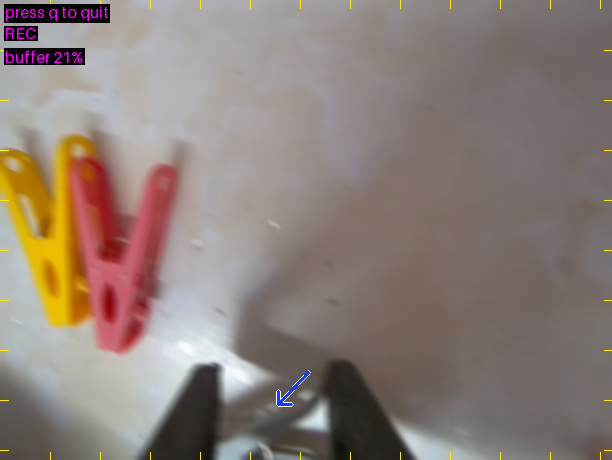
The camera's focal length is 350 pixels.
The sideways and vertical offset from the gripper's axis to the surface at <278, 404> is 0.2 centimeters left and 1.2 centimeters down.
